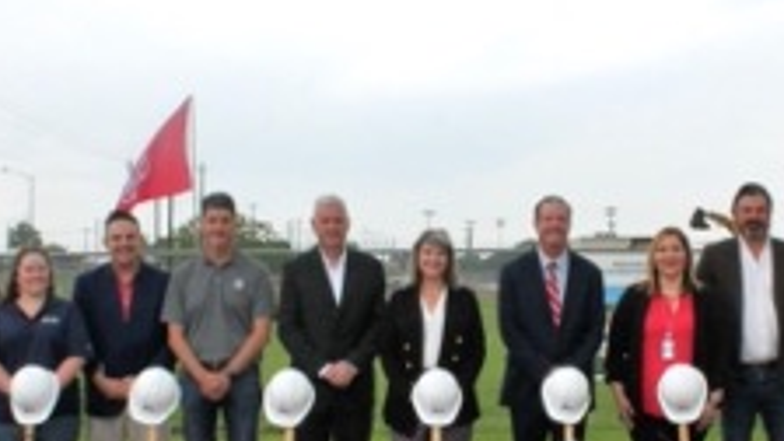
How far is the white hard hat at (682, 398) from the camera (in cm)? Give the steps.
Edge pixels: (681, 363), (681, 425)
True span ≈ 29.7 cm
Span in pixels = 425 - 363 = 62 px
Focal length ≈ 1410 px
Depth = focal length × true span / span in pixels = 1410 × 29.7 / 62 = 675.4 cm
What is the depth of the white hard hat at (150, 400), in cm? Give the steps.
Edge pixels: (153, 366), (153, 426)
True span ≈ 28.9 cm
Span in pixels = 426 - 366 = 60 px
Depth = focal length × true span / span in pixels = 1410 × 28.9 / 60 = 679.1 cm
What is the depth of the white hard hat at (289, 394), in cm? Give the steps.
Edge pixels: (289, 367), (289, 429)
True span ≈ 29.7 cm
Span in pixels = 429 - 367 = 62 px
Depth = focal length × true span / span in pixels = 1410 × 29.7 / 62 = 675.4 cm
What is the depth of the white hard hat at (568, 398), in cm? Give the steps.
Edge pixels: (565, 365), (565, 425)
True span ≈ 29.4 cm
Span in pixels = 425 - 365 = 60 px
Depth = focal length × true span / span in pixels = 1410 × 29.4 / 60 = 690.9 cm
